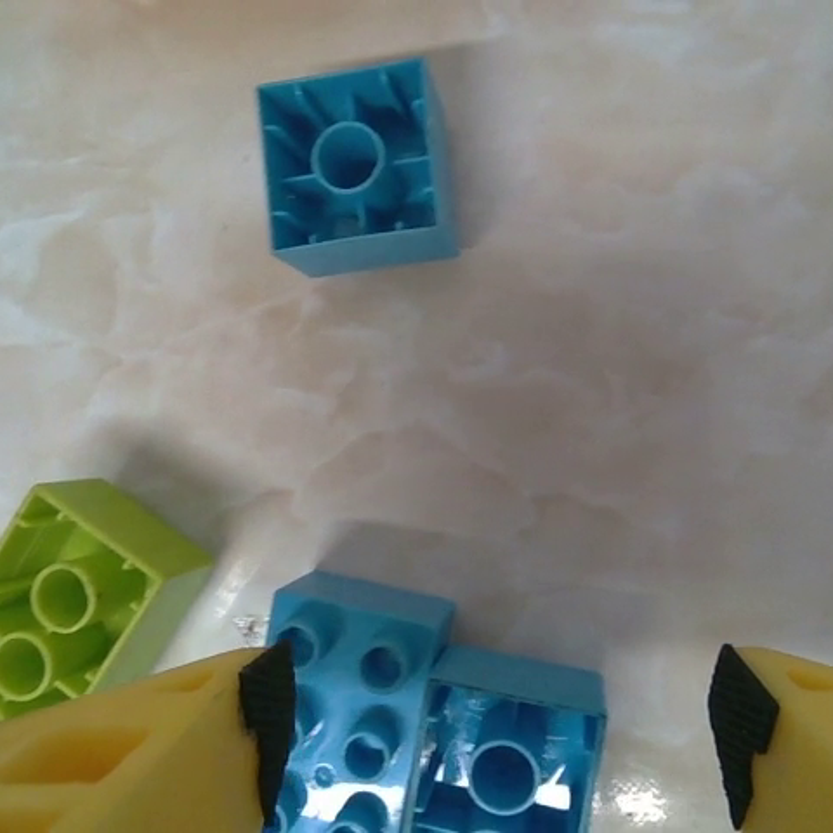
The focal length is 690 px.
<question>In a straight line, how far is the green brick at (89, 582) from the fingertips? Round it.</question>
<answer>8 centimeters</answer>
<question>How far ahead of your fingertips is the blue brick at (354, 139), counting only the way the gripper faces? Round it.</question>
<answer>7 centimeters</answer>
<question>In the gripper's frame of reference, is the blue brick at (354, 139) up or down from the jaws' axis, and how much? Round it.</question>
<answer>up: 7 centimeters</answer>
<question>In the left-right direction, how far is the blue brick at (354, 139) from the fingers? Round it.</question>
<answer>left: 3 centimeters</answer>
